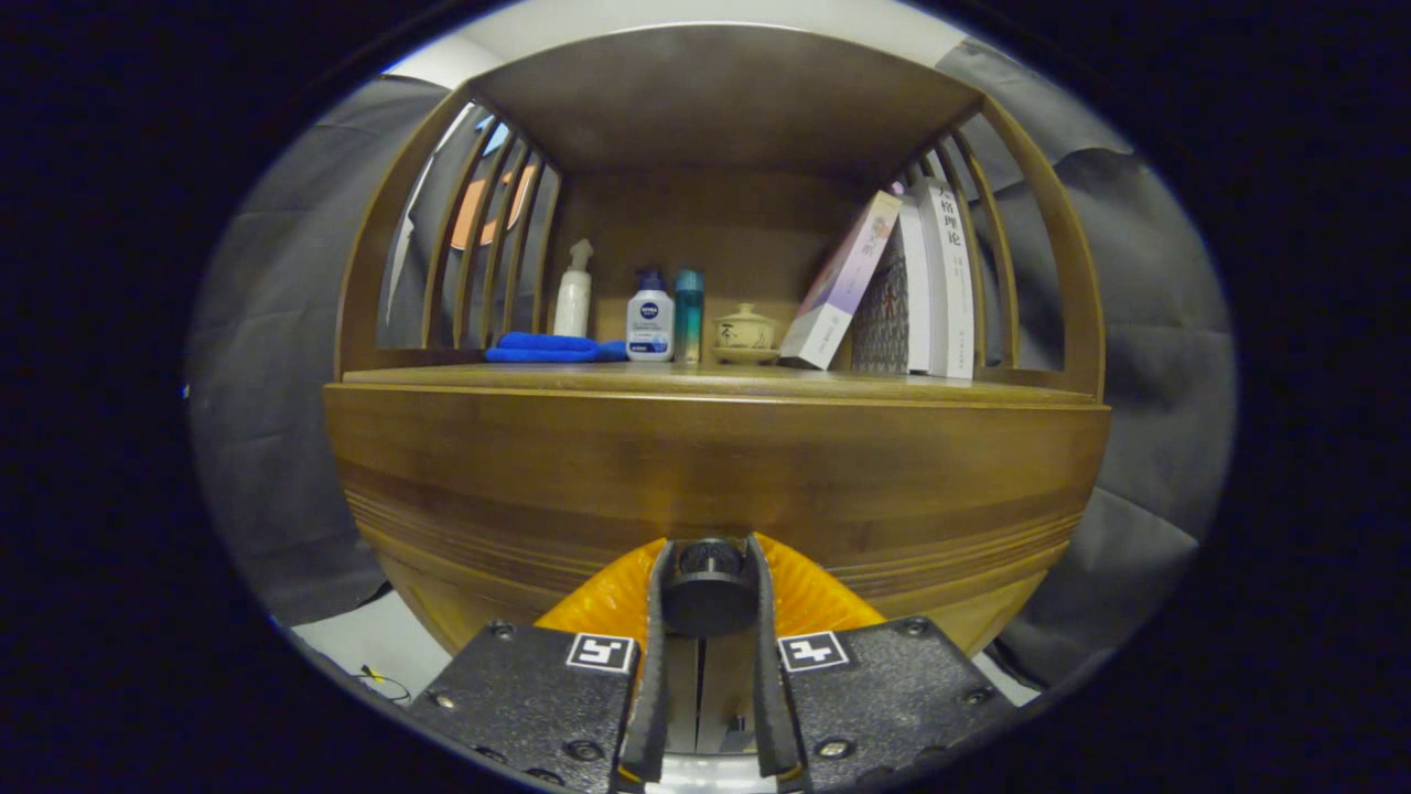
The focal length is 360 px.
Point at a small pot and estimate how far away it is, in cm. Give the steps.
Position in the image: (742, 329)
Edges: (715, 326), (776, 326)
Size in the image = 776 - 715 = 61 px
True size ≈ 7.2 cm
Depth = focal length · true size / size in the image = 360 · 7.2 / 61 = 42.5 cm
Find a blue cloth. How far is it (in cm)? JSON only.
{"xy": [610, 351], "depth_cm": 38.8}
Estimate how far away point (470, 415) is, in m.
0.14
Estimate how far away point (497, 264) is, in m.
0.33
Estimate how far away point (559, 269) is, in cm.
46.8
